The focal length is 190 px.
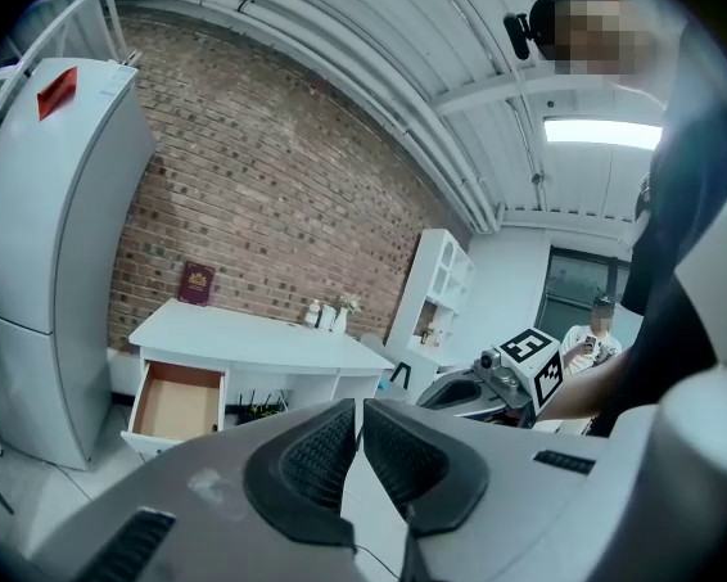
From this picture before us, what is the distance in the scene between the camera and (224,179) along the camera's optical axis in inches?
33.67

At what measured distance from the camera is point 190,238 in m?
0.809

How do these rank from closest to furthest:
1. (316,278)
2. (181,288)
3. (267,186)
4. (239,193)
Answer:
(181,288) < (239,193) < (267,186) < (316,278)

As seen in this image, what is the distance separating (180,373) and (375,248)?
59.29 inches

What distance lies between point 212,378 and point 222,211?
2.825ft

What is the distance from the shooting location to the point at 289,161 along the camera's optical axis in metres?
1.058

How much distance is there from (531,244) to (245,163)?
10.225ft

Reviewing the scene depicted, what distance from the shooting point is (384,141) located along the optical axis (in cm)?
147.6

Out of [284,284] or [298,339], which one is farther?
[284,284]

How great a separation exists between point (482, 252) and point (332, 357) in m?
2.575

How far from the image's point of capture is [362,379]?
108.6 cm

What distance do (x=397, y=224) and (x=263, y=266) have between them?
3.950ft

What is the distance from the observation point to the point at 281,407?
1.198 meters

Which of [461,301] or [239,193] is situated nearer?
[239,193]

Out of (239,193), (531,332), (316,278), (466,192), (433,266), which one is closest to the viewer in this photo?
(531,332)

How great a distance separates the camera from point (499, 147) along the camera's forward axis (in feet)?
4.830

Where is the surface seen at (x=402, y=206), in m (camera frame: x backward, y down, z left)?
(-1.732, -0.794, -0.366)

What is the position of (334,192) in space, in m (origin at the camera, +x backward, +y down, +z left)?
(-1.295, -0.704, 0.200)

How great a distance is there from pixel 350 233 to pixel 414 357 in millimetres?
1151

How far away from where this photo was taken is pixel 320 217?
1.270 meters

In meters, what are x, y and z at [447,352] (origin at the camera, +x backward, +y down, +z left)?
(-2.165, 0.732, -1.018)

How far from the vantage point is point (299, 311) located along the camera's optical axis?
4.268 feet

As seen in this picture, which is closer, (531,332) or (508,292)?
(531,332)
